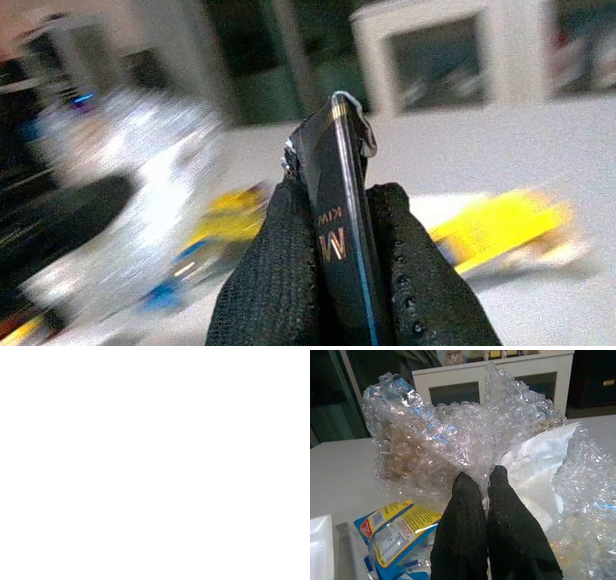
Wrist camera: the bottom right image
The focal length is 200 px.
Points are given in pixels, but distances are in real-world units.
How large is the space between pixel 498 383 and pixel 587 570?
0.359 ft

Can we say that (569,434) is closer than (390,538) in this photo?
Yes

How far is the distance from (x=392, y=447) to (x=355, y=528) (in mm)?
237

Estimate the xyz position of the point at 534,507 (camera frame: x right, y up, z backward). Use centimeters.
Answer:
(3.8, -2.3, -10.3)

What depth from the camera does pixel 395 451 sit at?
10.6cm

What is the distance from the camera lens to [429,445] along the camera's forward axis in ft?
0.32

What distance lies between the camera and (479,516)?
0.07 meters

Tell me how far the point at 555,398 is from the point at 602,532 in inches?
39.77

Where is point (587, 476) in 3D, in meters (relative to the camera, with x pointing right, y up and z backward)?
(0.076, -0.007, -0.117)

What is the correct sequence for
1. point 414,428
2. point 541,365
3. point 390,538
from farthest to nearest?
1. point 541,365
2. point 390,538
3. point 414,428

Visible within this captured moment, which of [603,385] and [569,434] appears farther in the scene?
[603,385]

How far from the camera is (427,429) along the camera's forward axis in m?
0.10

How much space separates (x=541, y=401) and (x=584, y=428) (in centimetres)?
3.5

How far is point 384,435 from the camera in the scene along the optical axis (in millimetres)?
105

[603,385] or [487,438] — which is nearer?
[487,438]

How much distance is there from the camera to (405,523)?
0.22 m

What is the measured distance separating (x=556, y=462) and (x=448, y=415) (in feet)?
0.23

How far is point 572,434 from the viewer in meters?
0.12

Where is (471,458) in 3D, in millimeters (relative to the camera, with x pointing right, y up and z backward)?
(3, 3, -93)

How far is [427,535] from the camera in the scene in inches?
8.63

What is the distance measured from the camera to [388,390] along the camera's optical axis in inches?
3.86

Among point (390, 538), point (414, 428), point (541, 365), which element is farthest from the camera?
point (541, 365)

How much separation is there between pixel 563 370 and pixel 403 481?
1.03m
